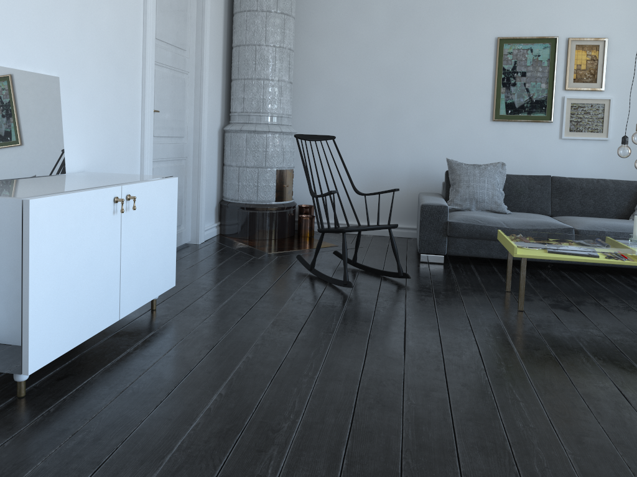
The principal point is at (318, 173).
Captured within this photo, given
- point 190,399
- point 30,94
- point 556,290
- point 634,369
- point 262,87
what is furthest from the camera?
point 262,87

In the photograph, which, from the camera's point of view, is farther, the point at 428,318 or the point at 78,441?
the point at 428,318

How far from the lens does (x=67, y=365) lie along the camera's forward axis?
7.41 feet

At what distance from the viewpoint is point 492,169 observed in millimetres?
4907

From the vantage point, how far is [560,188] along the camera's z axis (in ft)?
16.3

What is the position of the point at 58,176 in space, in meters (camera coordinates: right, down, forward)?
(-2.90, 0.03, 6.11)

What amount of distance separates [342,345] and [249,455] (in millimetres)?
976

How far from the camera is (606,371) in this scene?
2416 millimetres

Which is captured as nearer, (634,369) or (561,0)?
(634,369)

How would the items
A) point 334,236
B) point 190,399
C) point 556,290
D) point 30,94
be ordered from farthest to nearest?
1. point 334,236
2. point 556,290
3. point 30,94
4. point 190,399

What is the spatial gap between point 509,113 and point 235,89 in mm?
2674

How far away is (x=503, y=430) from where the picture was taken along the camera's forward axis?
1.88 m

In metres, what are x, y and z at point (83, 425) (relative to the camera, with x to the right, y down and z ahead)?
(-0.78, 0.83, 1.81)

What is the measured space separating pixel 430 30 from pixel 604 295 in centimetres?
298

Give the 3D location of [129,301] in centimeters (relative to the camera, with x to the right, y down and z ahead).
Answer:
(-88, 60, 255)

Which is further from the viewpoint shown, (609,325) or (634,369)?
(609,325)

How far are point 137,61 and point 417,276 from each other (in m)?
2.46

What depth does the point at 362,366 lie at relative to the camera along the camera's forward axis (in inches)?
93.0

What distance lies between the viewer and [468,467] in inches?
65.3

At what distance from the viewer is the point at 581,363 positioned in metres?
2.49

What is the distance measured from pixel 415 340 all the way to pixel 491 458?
39.0 inches

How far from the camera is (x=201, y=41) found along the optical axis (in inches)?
186

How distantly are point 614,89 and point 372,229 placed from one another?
311cm
